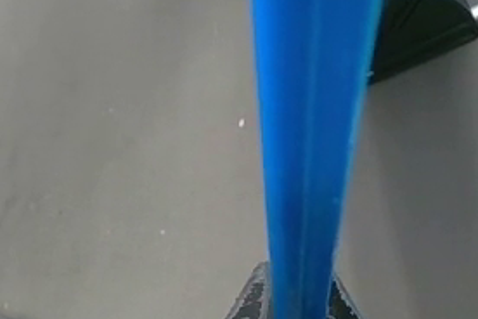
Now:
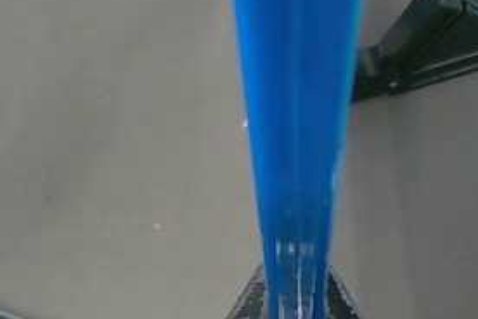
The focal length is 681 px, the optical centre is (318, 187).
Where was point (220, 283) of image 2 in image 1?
[224, 284]
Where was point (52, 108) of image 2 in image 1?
[58, 124]
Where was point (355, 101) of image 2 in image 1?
hidden
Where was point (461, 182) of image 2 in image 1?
[455, 164]
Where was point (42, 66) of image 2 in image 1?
[46, 84]
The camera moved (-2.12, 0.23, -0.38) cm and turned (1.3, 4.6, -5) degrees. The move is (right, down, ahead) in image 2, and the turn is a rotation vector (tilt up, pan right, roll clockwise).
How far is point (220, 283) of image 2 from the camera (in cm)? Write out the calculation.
Same point in image 1: (224, 284)
Lens distortion: small
Without the rotation = (224, 284) rotated by (-1.3, -4.6, 5) degrees = (158, 290)
Disparity in x = 158 - 220 = -62 px
Pixels from centre = 158 - 318 = -160 px
Depth = (focal length * move right - pixels from centre * move ahead) / disparity = (681 * (-2.12) - (-160) * (-0.38)) / (-62) = (-1443.72 - 60.8) / (-62) = -1504.52 / (-62) = 24.3 cm
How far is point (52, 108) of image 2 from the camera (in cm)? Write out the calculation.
Same point in image 1: (58, 124)
Lens distortion: small
Without the rotation = (58, 124) rotated by (-1.3, -4.6, 5) degrees = (0, 112)
Disparity in x = 0 - 52 = -52 px
Pixels from centre = 0 - 318 = -318 px
Depth = (focal length * move right - pixels from centre * move ahead) / disparity = (681 * (-2.12) - (-318) * (-0.38)) / (-52) = (-1443.72 - 120.84) / (-52) = -1564.56 / (-52) = 30.1 cm
